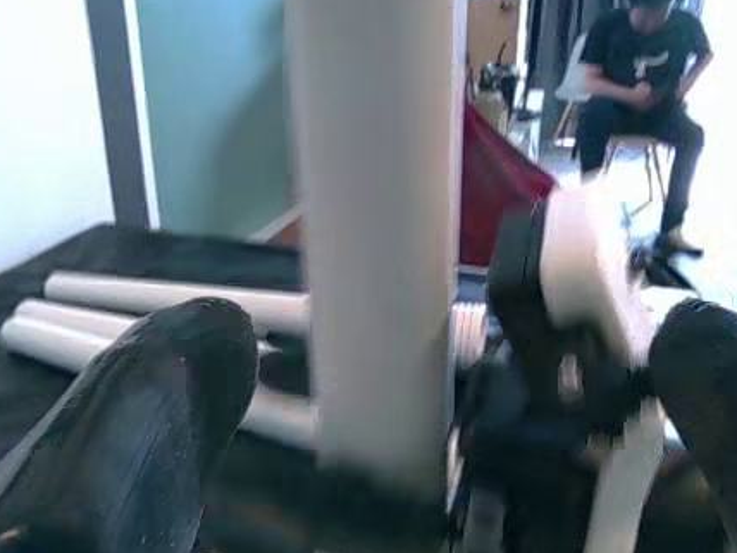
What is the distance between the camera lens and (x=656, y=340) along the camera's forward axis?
0.333 ft

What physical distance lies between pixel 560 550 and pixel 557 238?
2.73 inches

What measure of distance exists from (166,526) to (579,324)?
0.302ft

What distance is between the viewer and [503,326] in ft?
0.488

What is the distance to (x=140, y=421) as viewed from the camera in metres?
0.070

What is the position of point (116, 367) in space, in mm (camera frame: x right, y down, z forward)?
(-26, 10, 76)

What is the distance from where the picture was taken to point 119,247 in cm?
90.0

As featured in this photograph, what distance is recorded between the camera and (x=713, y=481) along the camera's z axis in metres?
0.087

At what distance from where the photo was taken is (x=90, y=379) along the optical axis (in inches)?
3.02

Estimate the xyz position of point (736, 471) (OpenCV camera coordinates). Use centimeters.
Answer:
(4.2, 2.2, 7.9)

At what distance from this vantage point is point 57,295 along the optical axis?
803 millimetres

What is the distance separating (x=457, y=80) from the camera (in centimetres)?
15.0

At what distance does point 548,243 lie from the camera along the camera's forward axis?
0.142 meters

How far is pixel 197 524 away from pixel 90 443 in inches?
0.79

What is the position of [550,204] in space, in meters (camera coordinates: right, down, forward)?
(0.039, -0.016, 0.151)
